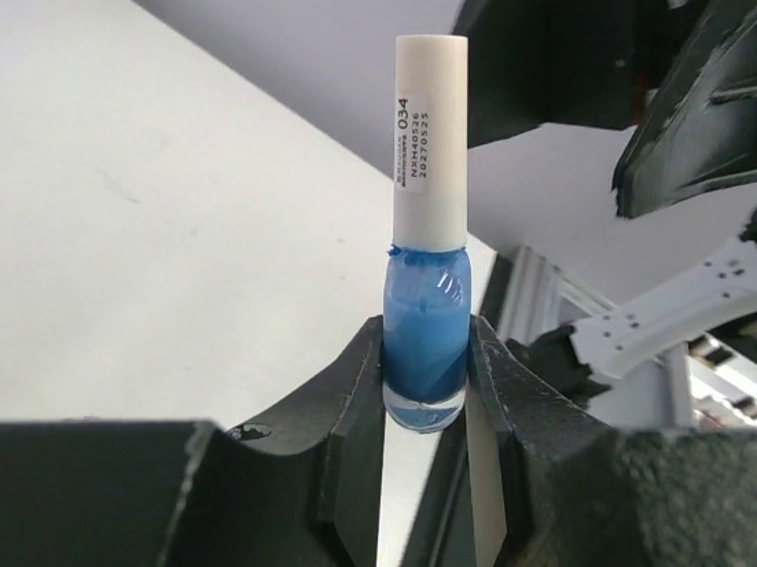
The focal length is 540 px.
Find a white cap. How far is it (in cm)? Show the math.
Pixel: (432, 61)
Endpoints: (429, 250), (431, 36)
Size in pixels = √((431 − 429)² + (250 − 36)²) = 214 px
Actual size ≈ 4.2 cm
Distance from the camera = focal length × actual size / size in pixels = 540 × 4.2 / 214 = 10.6 cm
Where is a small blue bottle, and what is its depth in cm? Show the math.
Pixel: (427, 287)
Endpoints: (423, 431), (435, 36)
Size in pixels = √((435 − 423)² + (431 − 36)²) = 395 px
Actual size ≈ 8.7 cm
Distance from the camera = focal length × actual size / size in pixels = 540 × 8.7 / 395 = 11.9 cm
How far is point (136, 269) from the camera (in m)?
0.522
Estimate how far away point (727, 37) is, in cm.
12.4
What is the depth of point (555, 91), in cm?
22.1
